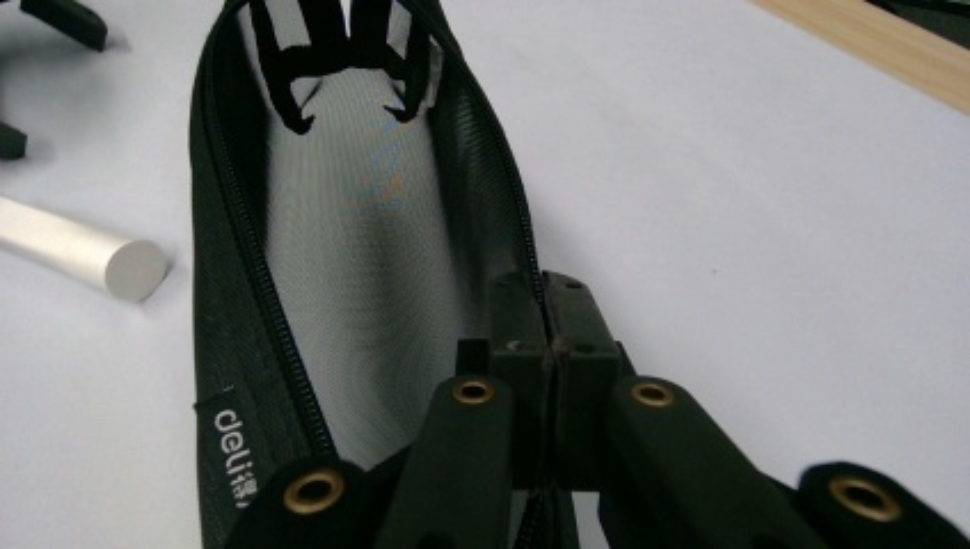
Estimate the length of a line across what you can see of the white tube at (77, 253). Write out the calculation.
True size ≈ 2.0 cm
Opposite edges: (71, 274), (85, 228)
Size in the image = √((85 - 71)² + (274 - 228)²) = 48 px
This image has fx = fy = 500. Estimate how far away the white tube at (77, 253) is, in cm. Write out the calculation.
Distance from the camera = focal length · true size / size in the image = 500 · 2.0 / 48 = 20.8 cm
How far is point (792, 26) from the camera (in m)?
0.30
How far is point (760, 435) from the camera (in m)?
0.18
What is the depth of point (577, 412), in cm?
7.7
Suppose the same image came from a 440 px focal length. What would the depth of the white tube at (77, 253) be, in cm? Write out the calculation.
Distance from the camera = focal length · true size / size in the image = 440 · 2.0 / 48 = 18.3 cm
